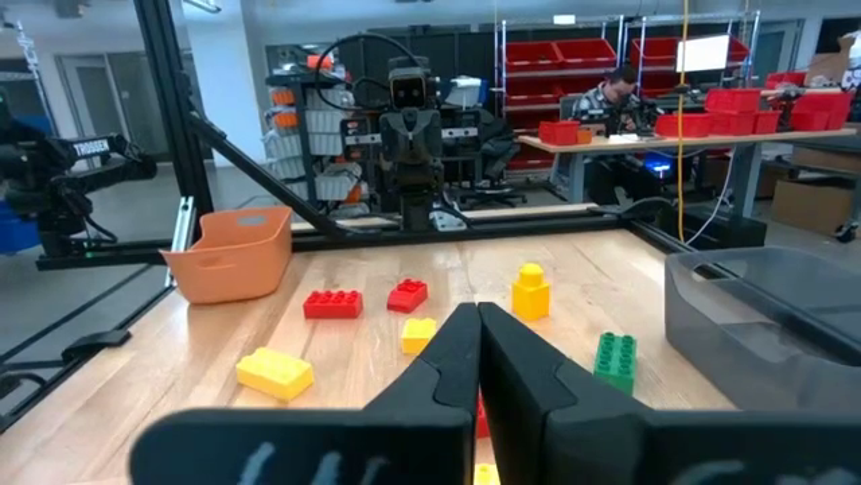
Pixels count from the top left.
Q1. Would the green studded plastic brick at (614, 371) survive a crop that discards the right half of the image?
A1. no

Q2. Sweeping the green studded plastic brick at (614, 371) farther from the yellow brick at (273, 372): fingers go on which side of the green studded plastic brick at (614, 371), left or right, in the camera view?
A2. left

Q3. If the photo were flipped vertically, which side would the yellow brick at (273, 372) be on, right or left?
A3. left

